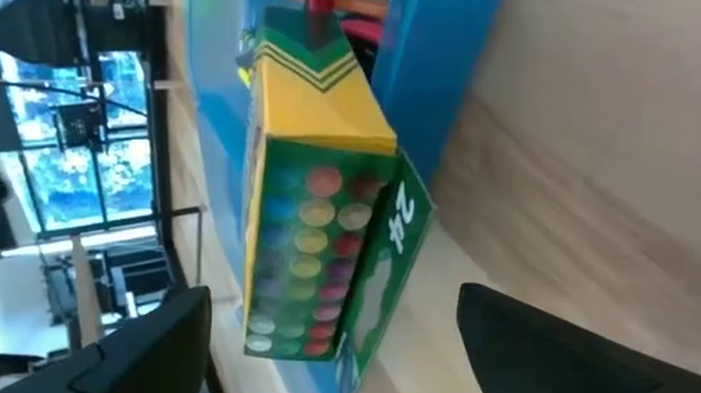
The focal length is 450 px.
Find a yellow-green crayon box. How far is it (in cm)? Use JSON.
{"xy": [322, 145], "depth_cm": 8.9}
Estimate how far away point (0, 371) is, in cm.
46.4
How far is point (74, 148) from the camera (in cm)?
412.9
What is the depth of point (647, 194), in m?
0.104
